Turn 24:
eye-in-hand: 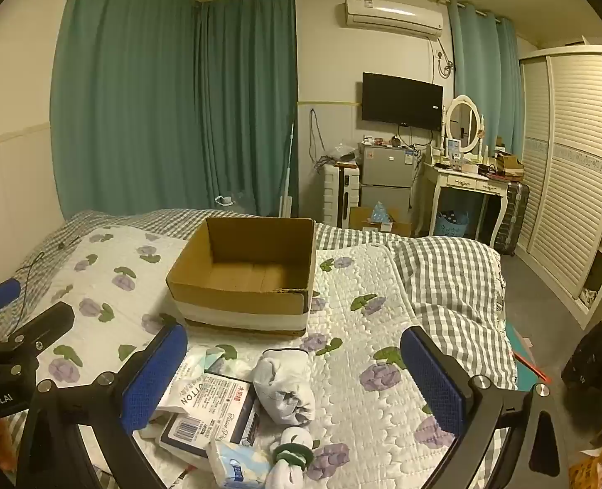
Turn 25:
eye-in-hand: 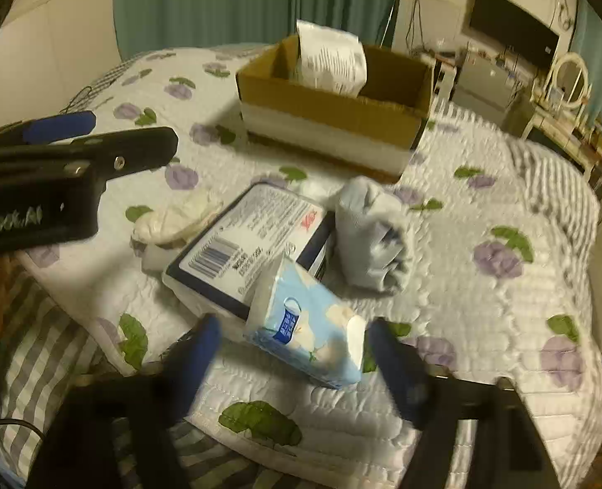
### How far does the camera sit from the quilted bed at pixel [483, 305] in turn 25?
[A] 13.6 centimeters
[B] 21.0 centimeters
[A]

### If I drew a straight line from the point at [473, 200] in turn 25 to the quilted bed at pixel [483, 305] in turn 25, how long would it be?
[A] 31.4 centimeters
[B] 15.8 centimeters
[B]

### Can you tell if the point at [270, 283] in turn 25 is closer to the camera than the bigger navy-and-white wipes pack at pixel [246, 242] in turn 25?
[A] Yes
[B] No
[A]

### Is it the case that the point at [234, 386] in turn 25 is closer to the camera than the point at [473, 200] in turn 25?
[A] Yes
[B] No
[A]

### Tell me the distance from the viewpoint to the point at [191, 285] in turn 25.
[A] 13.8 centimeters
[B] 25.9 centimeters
[A]

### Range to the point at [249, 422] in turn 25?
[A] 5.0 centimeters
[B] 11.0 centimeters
[B]

